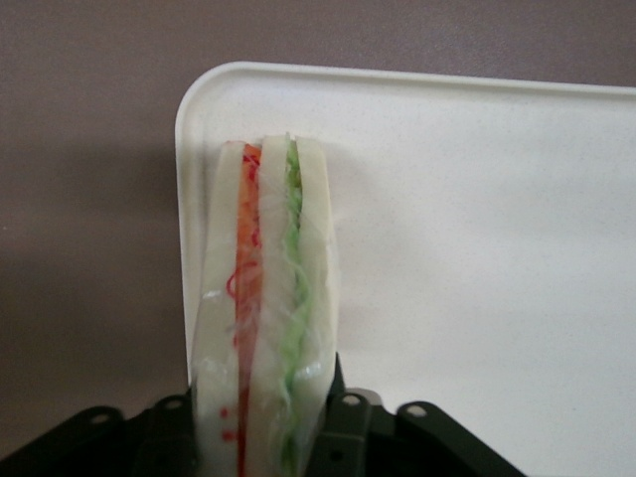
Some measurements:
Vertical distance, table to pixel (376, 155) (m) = 0.00
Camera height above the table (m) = 0.21
